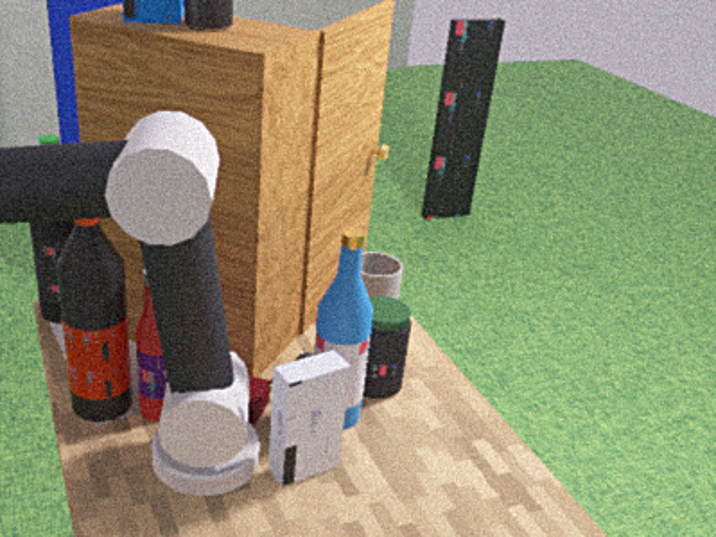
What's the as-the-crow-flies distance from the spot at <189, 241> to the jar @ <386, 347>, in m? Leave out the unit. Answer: 0.41
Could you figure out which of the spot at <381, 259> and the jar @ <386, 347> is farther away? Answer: spot at <381, 259>
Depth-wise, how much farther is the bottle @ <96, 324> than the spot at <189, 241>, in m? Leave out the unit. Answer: 0.17
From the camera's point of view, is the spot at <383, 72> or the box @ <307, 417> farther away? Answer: spot at <383, 72>
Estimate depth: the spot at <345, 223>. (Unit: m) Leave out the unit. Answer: 1.43
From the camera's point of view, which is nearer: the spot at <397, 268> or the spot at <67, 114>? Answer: spot at <397, 268>
